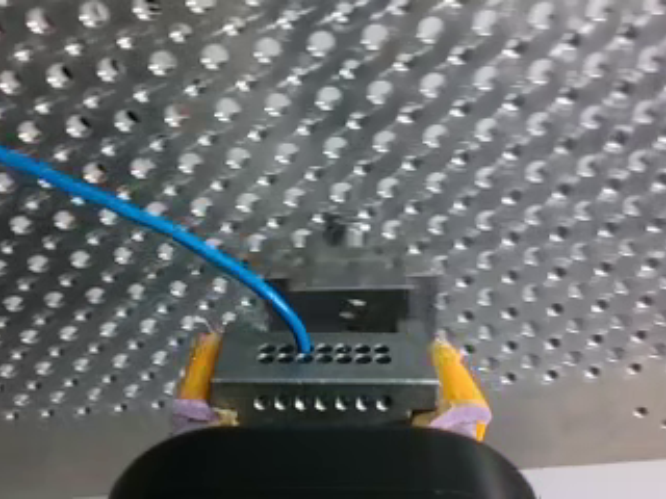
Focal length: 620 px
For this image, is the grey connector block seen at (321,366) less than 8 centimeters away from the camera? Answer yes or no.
No.
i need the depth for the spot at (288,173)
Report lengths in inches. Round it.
10 inches.
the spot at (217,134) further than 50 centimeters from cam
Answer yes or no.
No.
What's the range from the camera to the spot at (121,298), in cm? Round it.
29 centimeters.
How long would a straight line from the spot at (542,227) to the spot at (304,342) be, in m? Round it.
0.18 meters.
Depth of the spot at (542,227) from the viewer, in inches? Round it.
11 inches.
